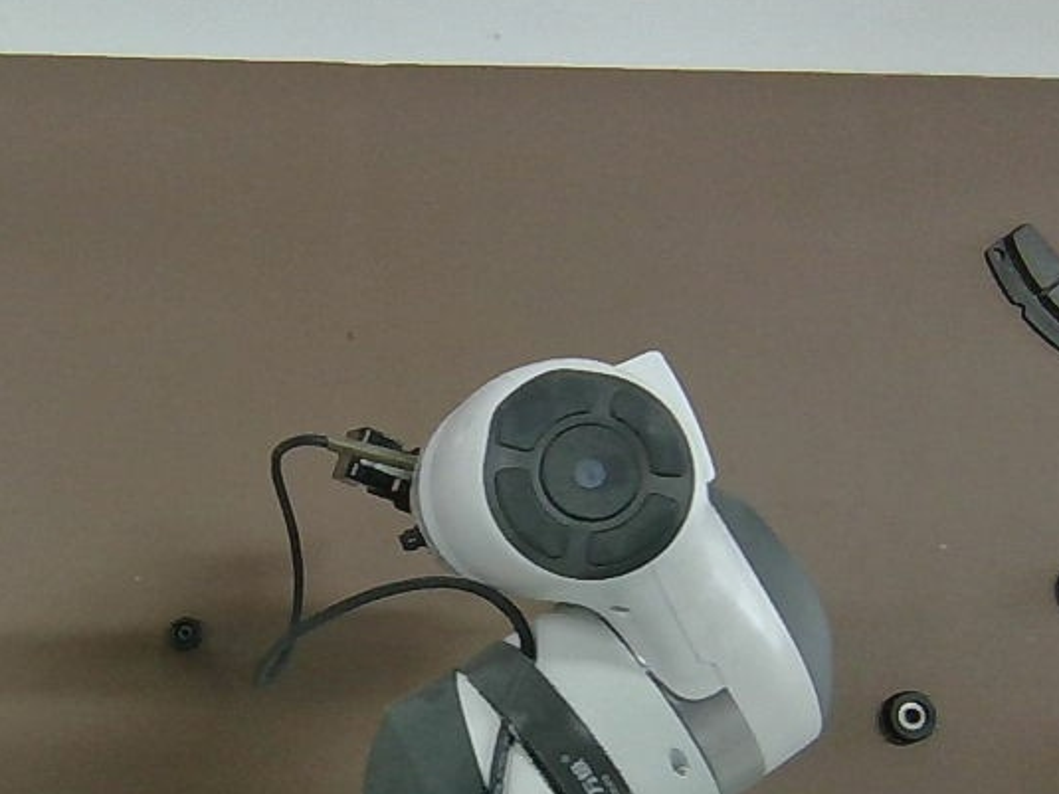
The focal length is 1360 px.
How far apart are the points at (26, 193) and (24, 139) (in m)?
0.038
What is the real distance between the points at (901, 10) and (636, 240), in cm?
25.0
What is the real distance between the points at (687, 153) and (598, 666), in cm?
56.5
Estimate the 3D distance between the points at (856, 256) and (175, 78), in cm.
47.9
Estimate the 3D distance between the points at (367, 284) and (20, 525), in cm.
27.9
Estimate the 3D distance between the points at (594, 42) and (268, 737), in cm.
52.6
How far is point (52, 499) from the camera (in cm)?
88.6
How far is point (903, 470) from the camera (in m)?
0.893
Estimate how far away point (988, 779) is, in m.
0.862
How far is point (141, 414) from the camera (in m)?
0.892
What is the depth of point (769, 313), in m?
0.904
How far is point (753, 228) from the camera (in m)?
0.920
